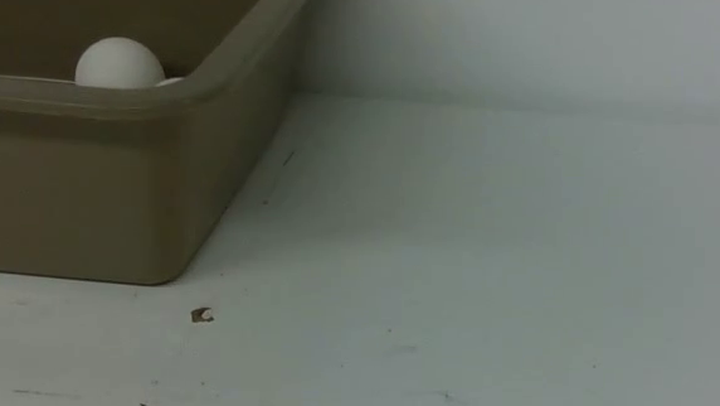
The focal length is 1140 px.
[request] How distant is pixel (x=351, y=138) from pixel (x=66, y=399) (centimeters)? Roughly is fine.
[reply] Approximately 22 centimeters
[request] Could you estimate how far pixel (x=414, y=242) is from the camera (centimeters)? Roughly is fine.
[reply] Approximately 48 centimeters
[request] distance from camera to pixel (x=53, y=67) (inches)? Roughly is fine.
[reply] Approximately 24 inches
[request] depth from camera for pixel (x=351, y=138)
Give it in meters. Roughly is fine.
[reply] Approximately 0.57 meters
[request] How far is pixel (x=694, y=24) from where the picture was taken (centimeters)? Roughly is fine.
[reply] Approximately 57 centimeters
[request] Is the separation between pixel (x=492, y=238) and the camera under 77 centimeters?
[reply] Yep
